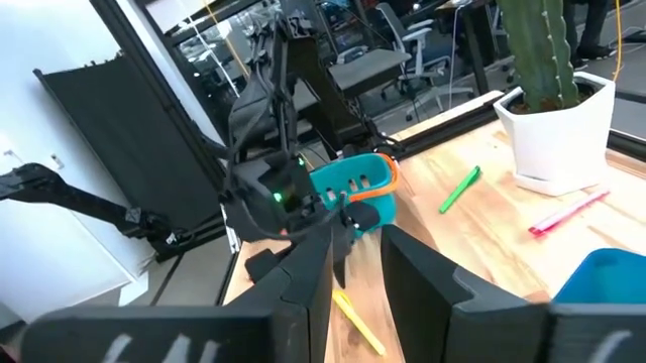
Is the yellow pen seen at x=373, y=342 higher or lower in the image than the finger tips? lower
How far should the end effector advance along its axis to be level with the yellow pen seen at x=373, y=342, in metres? 0.217 m
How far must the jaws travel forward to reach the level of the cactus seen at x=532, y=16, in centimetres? 35.5 cm
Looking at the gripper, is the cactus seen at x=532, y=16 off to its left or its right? right
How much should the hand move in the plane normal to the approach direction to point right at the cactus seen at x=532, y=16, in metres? 0.241 m to the right, 0.106 m up
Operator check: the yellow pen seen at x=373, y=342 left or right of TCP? right
